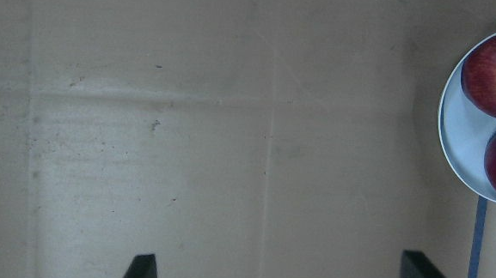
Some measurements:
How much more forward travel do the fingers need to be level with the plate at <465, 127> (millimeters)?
approximately 246 millimeters
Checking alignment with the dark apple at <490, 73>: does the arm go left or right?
right
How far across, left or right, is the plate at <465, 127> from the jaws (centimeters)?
20.6 centimeters to the right
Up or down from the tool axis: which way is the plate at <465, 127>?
up
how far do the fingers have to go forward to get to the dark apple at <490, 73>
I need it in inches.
approximately 7.6 inches
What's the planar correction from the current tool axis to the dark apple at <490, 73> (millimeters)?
196 millimeters to the right, then 78 millimeters up
